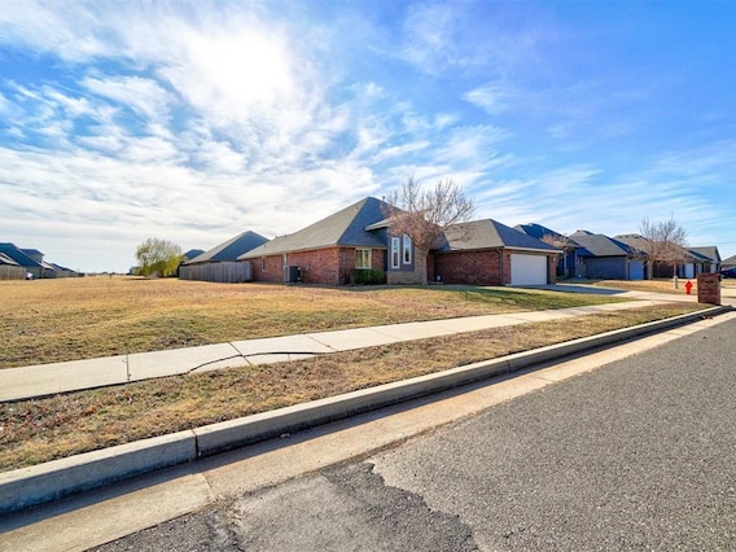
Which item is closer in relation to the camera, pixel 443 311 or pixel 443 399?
pixel 443 399

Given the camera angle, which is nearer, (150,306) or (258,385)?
(258,385)

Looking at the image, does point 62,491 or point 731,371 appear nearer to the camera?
point 62,491

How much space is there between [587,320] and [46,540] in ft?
35.3

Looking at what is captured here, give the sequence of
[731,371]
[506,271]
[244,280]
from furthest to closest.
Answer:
[244,280] > [506,271] > [731,371]

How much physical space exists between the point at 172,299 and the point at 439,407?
11.0m

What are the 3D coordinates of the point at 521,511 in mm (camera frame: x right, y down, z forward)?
(1019, 1558, 2565)

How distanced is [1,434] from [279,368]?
2.78m

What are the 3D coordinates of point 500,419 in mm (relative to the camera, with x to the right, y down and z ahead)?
(1418, 1525, 4132)

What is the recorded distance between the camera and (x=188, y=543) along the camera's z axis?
2423 mm

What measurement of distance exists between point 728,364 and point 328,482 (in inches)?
271

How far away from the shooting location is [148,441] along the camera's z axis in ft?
11.4

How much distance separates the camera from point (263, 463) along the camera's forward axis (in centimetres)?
340

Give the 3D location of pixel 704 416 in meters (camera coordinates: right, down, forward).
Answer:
(3.57, 1.49, 4.03)

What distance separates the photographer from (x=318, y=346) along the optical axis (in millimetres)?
6955

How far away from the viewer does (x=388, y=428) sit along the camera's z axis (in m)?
4.05

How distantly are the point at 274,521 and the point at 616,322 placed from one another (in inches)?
397

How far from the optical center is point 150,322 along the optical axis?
832cm

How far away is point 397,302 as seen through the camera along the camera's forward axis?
13.2 m

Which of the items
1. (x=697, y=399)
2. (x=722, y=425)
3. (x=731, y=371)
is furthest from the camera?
(x=731, y=371)

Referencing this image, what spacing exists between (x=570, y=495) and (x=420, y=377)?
8.50 ft

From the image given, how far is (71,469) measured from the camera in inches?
122

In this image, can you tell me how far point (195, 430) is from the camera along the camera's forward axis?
12.0 ft
